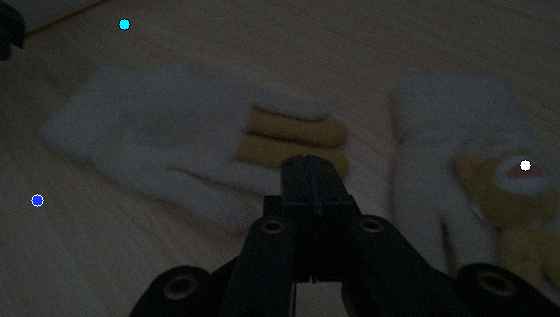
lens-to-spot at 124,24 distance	278 millimeters
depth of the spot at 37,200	177 millimeters
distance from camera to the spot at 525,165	133 millimeters
